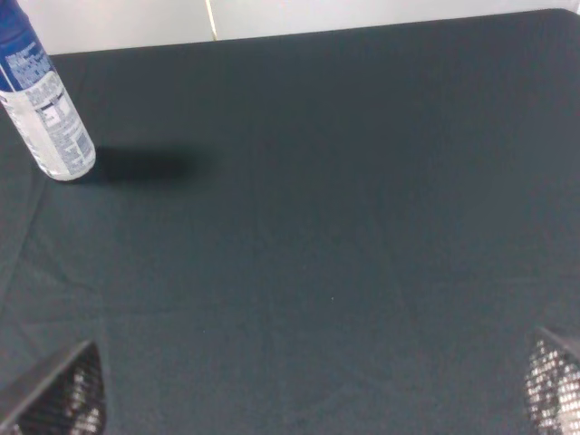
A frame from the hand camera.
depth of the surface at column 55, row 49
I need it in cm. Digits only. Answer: 65.2
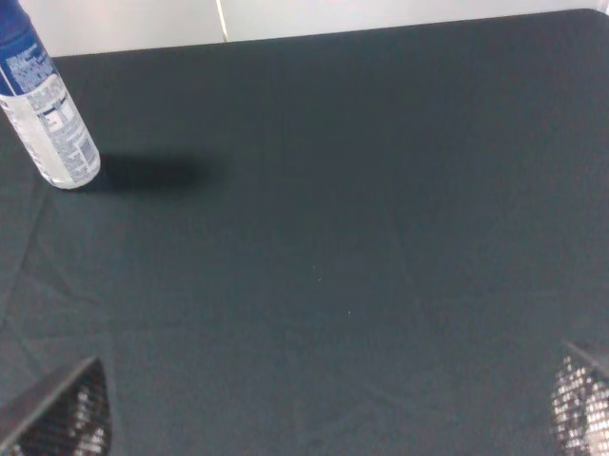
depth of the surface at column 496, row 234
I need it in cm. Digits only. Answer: 43.9
